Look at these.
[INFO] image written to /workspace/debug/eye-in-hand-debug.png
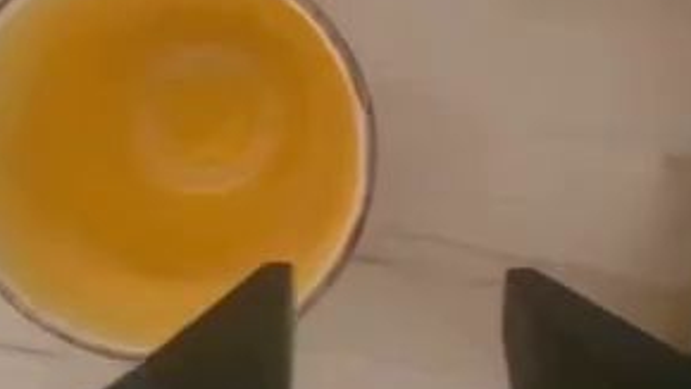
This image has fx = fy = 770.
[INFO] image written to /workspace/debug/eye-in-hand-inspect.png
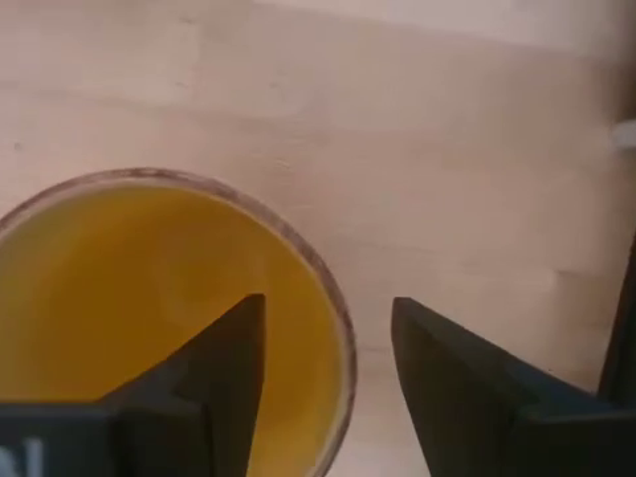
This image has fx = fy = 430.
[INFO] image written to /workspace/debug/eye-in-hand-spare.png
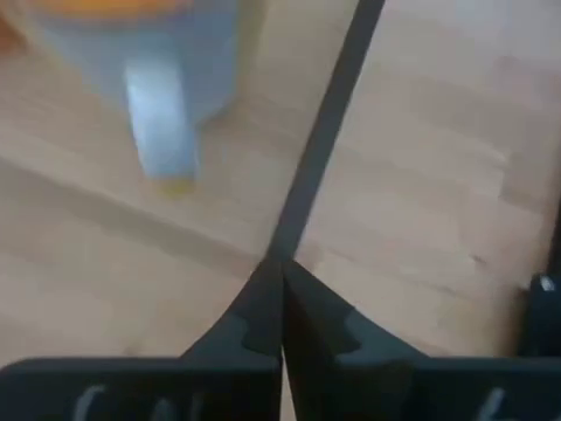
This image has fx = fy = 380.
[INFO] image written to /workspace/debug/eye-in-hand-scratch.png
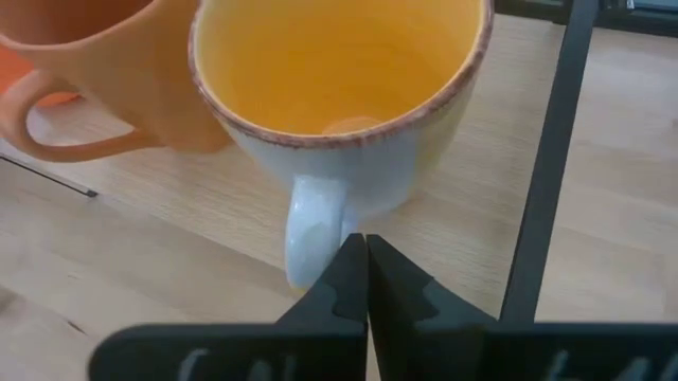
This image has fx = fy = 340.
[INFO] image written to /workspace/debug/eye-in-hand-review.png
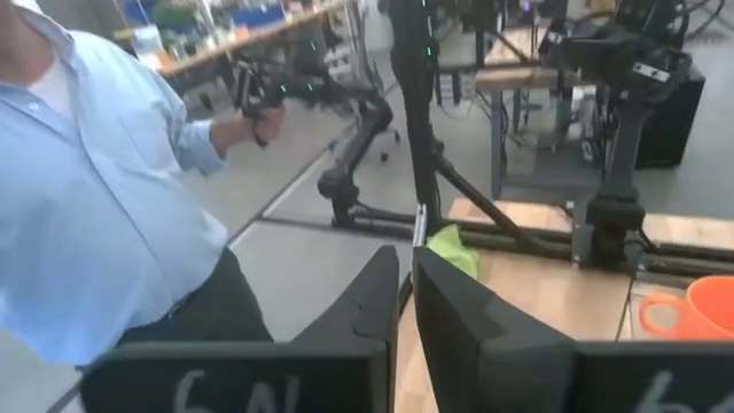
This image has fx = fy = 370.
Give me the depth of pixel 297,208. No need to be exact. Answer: 2788 millimetres.
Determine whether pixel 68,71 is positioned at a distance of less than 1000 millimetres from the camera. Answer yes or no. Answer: Yes.
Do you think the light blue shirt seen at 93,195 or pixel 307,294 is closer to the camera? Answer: The light blue shirt seen at 93,195.
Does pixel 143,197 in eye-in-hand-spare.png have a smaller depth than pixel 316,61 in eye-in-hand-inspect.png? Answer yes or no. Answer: No.
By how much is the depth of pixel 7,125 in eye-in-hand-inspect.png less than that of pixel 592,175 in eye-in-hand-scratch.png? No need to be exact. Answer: 154 millimetres.
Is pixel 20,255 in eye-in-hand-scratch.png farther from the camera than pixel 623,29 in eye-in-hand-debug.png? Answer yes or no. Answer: Yes.
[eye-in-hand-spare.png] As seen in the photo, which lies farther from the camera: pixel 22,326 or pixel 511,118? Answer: Pixel 511,118.
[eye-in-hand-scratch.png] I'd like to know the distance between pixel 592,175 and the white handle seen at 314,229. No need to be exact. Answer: 335 millimetres.
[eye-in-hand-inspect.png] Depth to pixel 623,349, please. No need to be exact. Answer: 200 millimetres.
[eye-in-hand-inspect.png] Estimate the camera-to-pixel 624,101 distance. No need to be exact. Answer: 198 millimetres.
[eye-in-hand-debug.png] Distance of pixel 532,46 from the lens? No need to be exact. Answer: 261 millimetres.
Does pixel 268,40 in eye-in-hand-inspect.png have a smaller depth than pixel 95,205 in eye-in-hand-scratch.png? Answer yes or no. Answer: Yes.
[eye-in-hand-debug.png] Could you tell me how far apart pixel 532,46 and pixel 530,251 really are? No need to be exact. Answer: 70 millimetres.
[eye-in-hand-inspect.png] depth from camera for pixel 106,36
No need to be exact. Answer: 169 millimetres.
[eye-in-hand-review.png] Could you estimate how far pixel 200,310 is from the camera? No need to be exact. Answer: 790 millimetres.
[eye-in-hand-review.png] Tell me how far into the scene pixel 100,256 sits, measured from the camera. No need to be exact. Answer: 610 millimetres.
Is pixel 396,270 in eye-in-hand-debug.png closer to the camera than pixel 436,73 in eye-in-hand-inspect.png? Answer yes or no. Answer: No.
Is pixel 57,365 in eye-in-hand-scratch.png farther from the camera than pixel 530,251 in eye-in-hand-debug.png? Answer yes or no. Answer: Yes.
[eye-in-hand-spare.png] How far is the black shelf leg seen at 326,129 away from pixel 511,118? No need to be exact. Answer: 174 millimetres.
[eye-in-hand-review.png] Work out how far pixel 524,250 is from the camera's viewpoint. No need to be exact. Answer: 796 millimetres.
